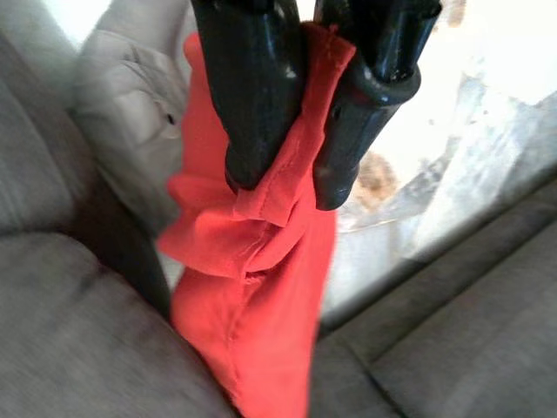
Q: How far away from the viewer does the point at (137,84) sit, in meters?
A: Around 0.450 meters
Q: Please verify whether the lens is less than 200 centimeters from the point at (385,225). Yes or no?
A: Yes
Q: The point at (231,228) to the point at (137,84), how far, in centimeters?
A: Around 41.9 centimeters
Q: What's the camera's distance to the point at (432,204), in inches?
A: Around 39.7 inches
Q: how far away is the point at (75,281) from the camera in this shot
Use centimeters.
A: Around 17.7 centimeters
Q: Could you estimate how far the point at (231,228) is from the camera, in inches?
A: Around 4.3 inches
